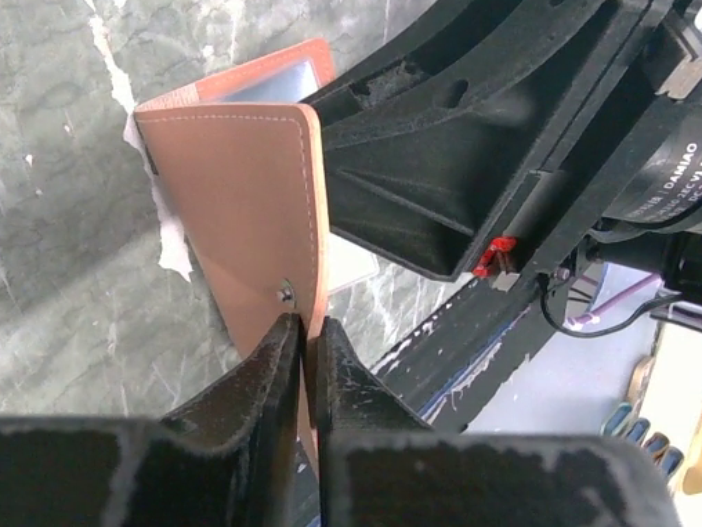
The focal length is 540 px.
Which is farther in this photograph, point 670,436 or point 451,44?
point 670,436

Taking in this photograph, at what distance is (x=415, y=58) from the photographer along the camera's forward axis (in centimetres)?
16.1

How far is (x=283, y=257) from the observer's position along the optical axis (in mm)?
137

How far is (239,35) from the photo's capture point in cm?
18.2

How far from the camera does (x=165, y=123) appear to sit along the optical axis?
5.96 inches

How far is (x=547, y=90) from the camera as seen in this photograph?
129 mm

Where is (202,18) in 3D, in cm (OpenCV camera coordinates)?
(-4.8, -7.9, 17.1)

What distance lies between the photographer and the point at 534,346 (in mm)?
447

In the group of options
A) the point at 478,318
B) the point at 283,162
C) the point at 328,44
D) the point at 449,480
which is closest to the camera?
the point at 449,480

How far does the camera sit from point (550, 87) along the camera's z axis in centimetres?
12.8

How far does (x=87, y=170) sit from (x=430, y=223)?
0.11m

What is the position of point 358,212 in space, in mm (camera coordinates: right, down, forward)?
(2, -16, 175)

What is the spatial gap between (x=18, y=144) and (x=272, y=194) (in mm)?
74

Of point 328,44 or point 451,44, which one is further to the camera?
point 328,44

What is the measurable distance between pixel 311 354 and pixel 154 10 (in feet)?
0.37

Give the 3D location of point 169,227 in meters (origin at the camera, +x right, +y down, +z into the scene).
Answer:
(-0.062, -0.012, 0.182)

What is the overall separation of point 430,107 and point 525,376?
14.50 inches

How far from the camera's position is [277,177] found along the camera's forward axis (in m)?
0.12

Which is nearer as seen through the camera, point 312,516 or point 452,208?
point 452,208

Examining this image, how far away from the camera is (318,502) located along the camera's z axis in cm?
28.4

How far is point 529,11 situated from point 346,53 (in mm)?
110

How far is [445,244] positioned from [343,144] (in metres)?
0.05

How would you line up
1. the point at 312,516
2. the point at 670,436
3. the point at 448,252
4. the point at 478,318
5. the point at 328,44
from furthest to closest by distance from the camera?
1. the point at 670,436
2. the point at 478,318
3. the point at 312,516
4. the point at 328,44
5. the point at 448,252
